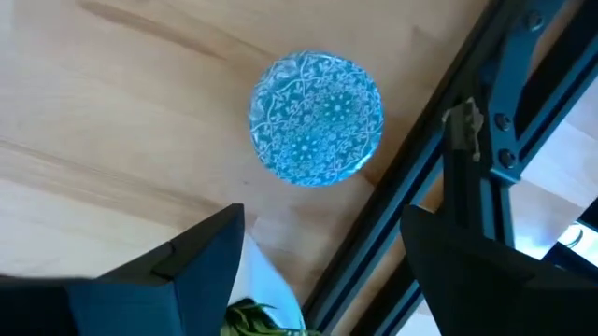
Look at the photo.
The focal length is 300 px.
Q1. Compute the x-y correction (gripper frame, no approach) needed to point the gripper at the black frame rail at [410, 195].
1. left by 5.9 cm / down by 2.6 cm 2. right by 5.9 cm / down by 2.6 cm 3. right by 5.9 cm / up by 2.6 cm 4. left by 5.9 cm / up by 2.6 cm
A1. 2

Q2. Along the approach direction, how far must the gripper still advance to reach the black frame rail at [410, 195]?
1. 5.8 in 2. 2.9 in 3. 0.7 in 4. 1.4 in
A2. 2

